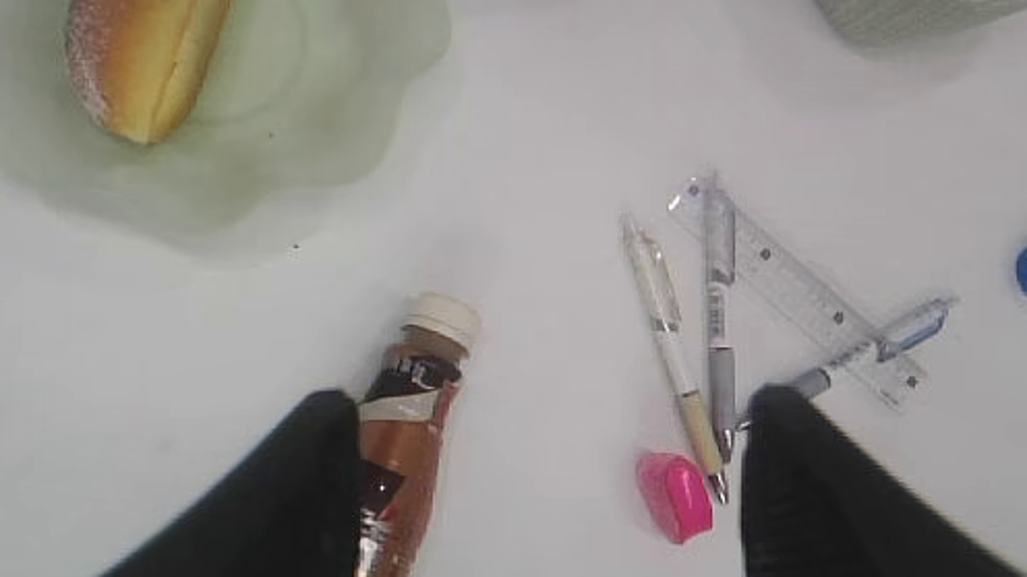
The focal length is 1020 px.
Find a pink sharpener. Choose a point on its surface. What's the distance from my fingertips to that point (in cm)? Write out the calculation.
Where the fingertips would meet: pixel (555, 461), depth ≈ 12.0 cm
Pink sharpener: pixel (669, 480), depth ≈ 46.2 cm
Forward = object depth - fingertip depth = 46.2 - 12.0 = 34.2 cm
Right of the fingertips ≈ 5.8 cm
Down from the fingertips ≈ 9.8 cm
Distance = sqrt(forward^2 + right^2 + down^2) = sqrt(34.2^2 + 5.8^2 + 9.8^2) = 36.0 cm
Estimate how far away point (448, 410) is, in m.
0.451
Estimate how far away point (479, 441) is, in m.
0.477
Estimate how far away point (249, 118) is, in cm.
48.6
